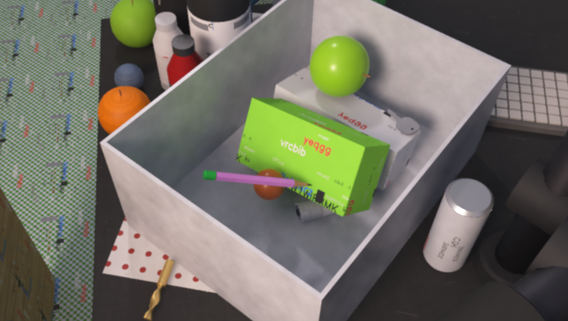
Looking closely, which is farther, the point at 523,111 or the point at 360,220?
the point at 523,111

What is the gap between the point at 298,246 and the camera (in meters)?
0.783

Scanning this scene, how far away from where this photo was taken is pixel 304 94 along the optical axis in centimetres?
84.2

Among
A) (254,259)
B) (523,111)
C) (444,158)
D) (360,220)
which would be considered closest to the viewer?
(254,259)

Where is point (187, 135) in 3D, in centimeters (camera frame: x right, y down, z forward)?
(-12.7, -3.3, 79.8)

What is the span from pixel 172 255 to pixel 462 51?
450mm

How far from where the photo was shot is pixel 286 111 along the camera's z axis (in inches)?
30.49

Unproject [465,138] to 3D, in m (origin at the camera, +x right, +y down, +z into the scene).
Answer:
(0.224, -0.027, 0.755)

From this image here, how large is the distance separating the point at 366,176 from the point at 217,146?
24.8 cm

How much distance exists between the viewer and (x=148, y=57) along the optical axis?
100.4 cm

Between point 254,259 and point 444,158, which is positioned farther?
point 444,158

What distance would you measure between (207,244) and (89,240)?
1.277 meters

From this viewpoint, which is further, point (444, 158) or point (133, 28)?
point (133, 28)

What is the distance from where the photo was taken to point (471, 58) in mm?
781

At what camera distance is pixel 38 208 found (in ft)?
6.202

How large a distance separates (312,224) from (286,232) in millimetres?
36

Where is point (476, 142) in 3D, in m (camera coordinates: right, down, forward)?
(0.268, -0.025, 0.851)

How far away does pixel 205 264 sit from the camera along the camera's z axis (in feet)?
2.302

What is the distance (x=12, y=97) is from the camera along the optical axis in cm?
218.2

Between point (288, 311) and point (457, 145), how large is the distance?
11.33 inches

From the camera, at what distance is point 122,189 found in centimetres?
72.1

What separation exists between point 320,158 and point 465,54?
9.22 inches

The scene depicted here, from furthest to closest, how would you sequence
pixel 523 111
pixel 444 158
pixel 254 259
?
1. pixel 523 111
2. pixel 444 158
3. pixel 254 259
